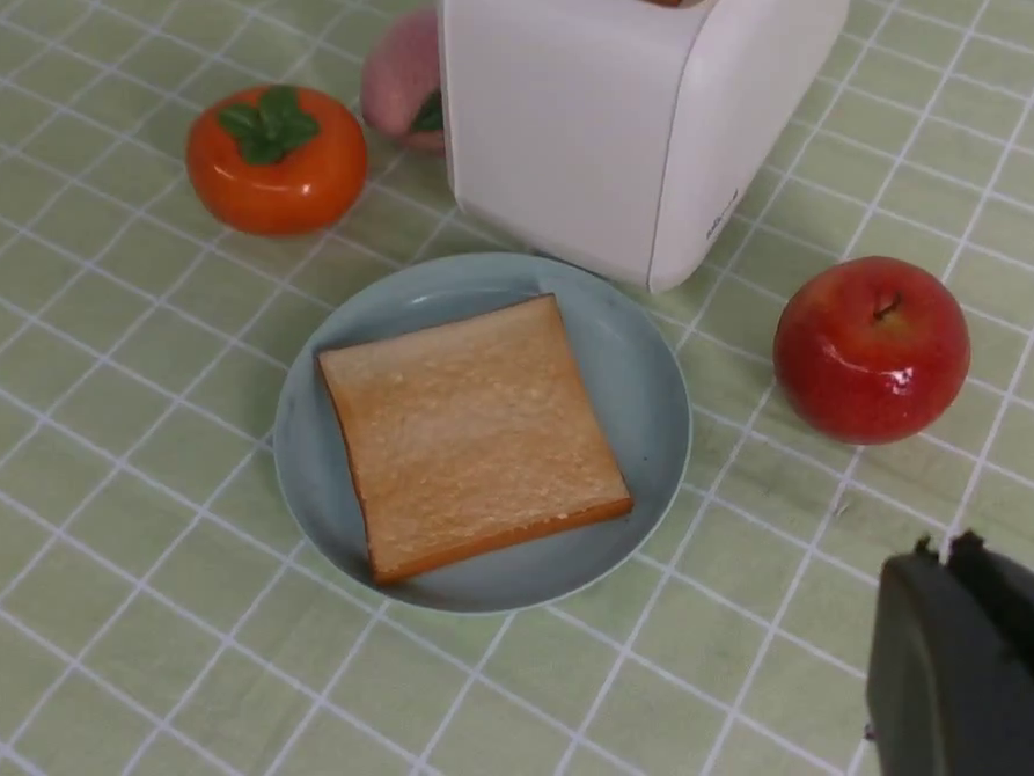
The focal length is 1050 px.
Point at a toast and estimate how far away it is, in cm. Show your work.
Pixel: (488, 473)
Edge pixels: (349, 469), (590, 407)
Span in pixels = sqrt((590 - 349)**2 + (469 - 407)**2) = 249 px
Real span ~ 10.8 cm
Depth = focal length * real span / span in pixels = 1050 * 10.8 / 249 = 45.5 cm
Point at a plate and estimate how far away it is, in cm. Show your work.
Pixel: (451, 287)
Edge pixels: (278, 473), (687, 392)
Span in pixels = sqrt((687 - 278)**2 + (473 - 392)**2) = 417 px
Real span ~ 18.8 cm
Depth = focal length * real span / span in pixels = 1050 * 18.8 / 417 = 47.3 cm
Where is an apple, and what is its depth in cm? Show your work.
Pixel: (873, 328)
Edge pixels: (788, 401), (955, 301)
Span in pixels = sqrt((955 - 788)**2 + (401 - 301)**2) = 195 px
Real span ~ 7.9 cm
Depth = focal length * real span / span in pixels = 1050 * 7.9 / 195 = 42.5 cm
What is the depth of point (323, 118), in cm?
52.8
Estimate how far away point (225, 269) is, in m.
0.551
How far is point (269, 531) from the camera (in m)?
0.467
